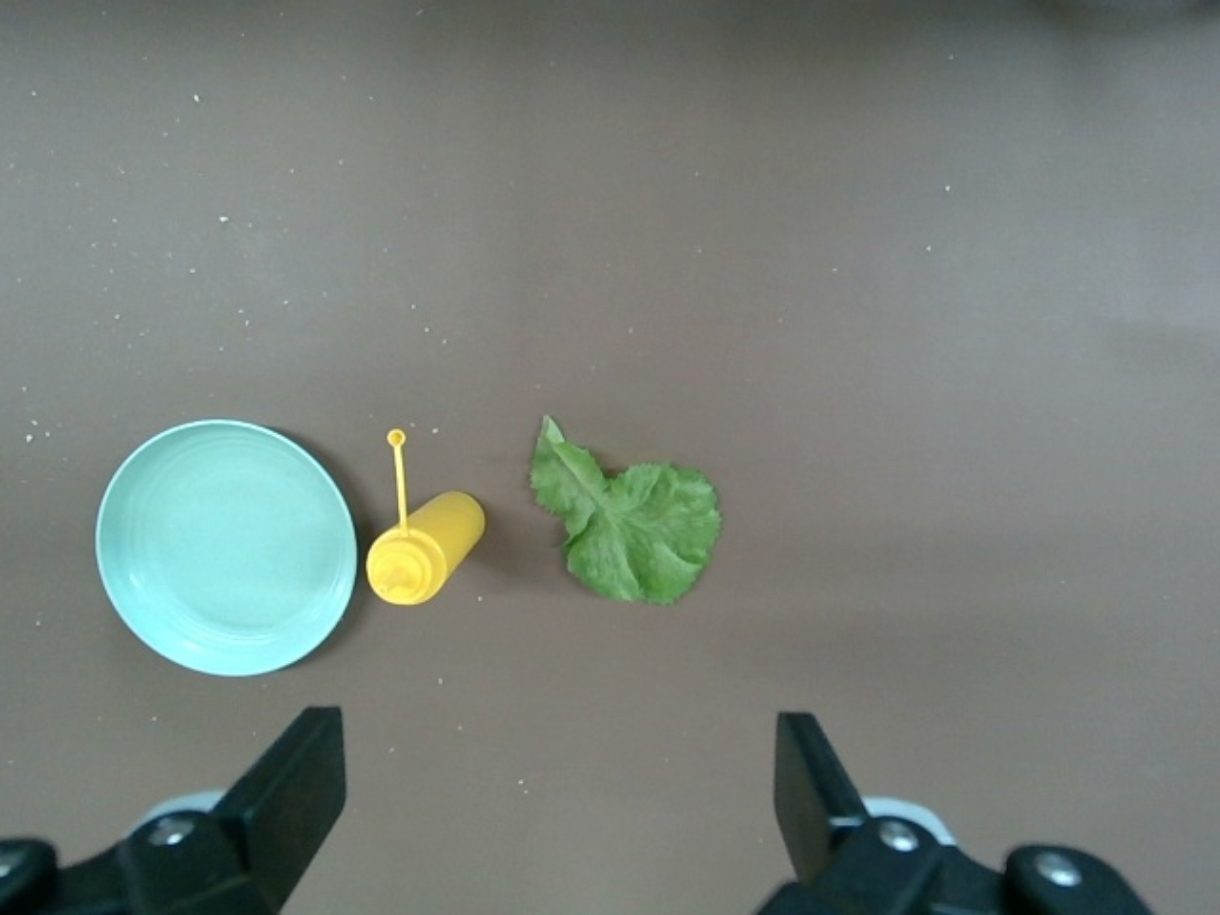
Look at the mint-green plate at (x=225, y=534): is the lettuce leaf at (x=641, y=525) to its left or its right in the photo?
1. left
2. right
2.
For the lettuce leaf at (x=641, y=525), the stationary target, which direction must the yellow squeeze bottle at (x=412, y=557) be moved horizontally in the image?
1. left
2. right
2.
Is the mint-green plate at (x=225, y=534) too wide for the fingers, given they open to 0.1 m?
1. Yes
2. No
1.
